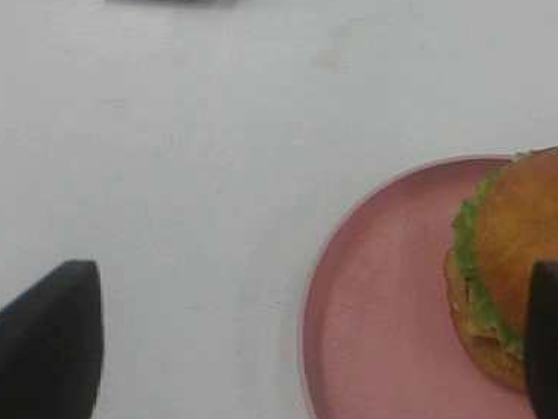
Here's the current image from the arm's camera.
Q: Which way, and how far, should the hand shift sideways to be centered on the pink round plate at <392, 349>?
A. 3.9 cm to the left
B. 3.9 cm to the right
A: B.
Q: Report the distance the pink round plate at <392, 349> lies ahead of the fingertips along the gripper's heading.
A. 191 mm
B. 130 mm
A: A.
